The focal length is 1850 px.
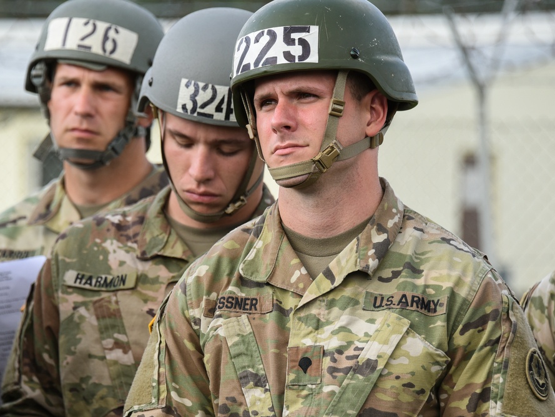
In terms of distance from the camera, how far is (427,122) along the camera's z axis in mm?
19055

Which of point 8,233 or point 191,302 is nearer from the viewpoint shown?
point 191,302

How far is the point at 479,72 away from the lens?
14.5 meters

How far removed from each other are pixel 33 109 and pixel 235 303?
678 inches

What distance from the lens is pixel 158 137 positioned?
21056 millimetres

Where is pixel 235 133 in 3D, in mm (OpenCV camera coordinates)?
(-183, -324, 7980)

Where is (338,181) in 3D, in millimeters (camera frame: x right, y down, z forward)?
(209, -92, 6310)

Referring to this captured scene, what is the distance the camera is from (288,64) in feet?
19.9

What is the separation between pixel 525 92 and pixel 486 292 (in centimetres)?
1970

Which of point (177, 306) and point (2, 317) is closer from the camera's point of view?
point (177, 306)

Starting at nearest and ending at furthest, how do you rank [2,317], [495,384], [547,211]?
[495,384], [2,317], [547,211]

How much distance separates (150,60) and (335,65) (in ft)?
14.4

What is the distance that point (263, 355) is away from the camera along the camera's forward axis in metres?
6.00

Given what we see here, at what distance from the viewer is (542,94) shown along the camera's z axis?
81.4 feet

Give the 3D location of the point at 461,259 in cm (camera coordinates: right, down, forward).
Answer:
(59, 17, 596)

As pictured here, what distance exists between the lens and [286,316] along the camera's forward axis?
19.9 ft

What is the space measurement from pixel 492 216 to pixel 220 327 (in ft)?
49.1

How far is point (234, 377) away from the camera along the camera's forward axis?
5.99 metres

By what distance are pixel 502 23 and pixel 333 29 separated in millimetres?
5852

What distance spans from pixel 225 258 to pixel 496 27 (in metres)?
14.2

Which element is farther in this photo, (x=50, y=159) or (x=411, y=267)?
(x=50, y=159)

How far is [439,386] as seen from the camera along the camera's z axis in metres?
5.77

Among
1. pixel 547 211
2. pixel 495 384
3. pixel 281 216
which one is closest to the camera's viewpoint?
pixel 495 384
